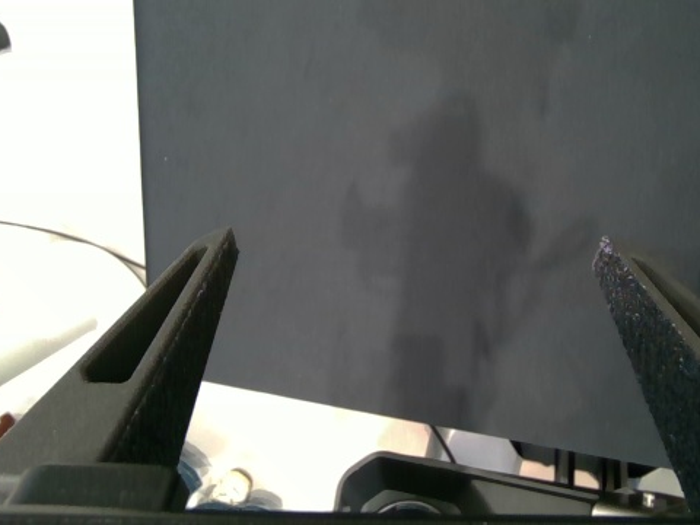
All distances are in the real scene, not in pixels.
**Distance from the point at (x=586, y=153) to the point at (x=336, y=82)?**
174 millimeters

**Distance from the point at (x=315, y=238) to the point at (x=225, y=376)?**
153 millimeters

**Distance from the point at (x=314, y=76) to the point at (x=639, y=312)?**
278 millimeters

**How far is the point at (x=314, y=76) from where the picture was taken?**
324 millimeters

**Camera distance of the point at (x=315, y=238)?**
359 millimeters

